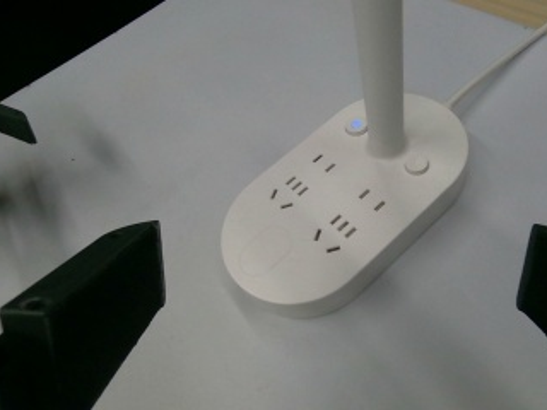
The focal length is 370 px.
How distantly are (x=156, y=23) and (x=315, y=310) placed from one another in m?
0.438

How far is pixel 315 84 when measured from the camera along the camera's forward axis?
1.102 feet

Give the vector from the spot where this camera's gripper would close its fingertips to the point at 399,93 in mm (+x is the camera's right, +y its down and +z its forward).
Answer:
(50, -67, 84)

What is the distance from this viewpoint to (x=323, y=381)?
0.205 metres

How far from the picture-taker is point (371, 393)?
0.638ft

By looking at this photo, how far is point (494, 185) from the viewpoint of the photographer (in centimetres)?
23.4

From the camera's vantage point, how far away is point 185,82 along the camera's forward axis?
15.68 inches

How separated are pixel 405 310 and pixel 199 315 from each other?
0.133 meters

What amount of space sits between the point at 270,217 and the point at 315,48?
0.692 ft

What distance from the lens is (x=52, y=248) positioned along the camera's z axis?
0.326 metres

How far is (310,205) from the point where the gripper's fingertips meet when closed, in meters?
0.122

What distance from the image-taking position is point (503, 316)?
192 millimetres

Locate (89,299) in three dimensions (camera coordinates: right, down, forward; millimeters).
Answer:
(-32, 17, 68)

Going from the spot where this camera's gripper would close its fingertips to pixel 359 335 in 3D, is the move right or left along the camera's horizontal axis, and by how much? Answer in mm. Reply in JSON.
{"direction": "right", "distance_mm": 33}

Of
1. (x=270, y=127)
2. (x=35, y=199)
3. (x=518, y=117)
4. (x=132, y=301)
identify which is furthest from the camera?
(x=35, y=199)

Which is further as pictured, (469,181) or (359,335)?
(469,181)

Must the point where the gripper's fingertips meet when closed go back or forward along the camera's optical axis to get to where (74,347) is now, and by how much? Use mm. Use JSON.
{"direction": "back", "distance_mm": 46}

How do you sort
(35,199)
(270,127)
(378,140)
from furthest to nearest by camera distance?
(35,199) > (270,127) > (378,140)

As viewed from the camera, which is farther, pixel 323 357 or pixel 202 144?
pixel 202 144

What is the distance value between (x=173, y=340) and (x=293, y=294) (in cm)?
9.5

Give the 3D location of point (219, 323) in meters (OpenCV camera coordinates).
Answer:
(-0.034, 0.077, 0.244)

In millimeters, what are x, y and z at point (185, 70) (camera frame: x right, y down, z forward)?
(-94, -145, 410)

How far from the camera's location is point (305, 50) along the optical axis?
367 millimetres

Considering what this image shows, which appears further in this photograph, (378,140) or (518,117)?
(518,117)

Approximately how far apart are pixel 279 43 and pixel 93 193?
0.234 meters

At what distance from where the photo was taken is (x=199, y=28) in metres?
0.450

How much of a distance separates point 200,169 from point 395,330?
0.202m
